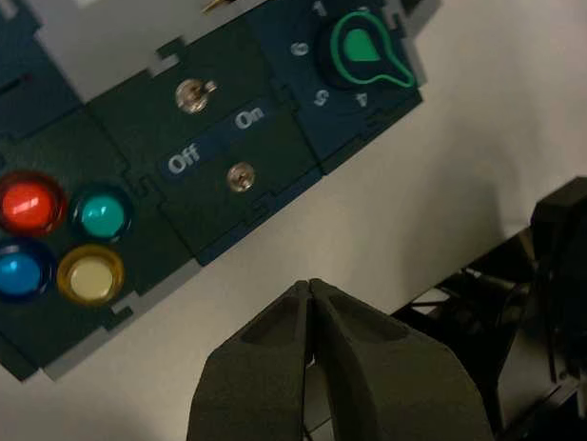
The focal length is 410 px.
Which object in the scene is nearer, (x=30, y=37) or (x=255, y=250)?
(x=30, y=37)

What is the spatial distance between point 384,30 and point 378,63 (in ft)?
0.068

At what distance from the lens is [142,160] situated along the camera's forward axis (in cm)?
22.0

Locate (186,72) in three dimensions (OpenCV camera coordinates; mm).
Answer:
(-58, -80, 224)

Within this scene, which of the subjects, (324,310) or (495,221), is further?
(495,221)

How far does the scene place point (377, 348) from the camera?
87mm

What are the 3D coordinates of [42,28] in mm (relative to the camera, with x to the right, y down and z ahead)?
(-118, -90, 190)

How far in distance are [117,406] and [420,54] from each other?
0.412m

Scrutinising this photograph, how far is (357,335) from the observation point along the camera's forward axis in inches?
3.70

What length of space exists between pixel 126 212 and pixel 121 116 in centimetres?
5.0

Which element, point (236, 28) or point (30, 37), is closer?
point (30, 37)

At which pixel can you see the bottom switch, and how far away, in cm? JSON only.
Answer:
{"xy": [239, 175], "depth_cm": 24.7}

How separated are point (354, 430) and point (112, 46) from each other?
20.4 centimetres

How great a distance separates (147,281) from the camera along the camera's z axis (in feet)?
0.759

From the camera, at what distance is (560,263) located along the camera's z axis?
14.66 inches

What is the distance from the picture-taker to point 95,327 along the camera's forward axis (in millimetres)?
222

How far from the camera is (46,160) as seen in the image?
198mm

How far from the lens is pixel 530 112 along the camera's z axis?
1.626 ft
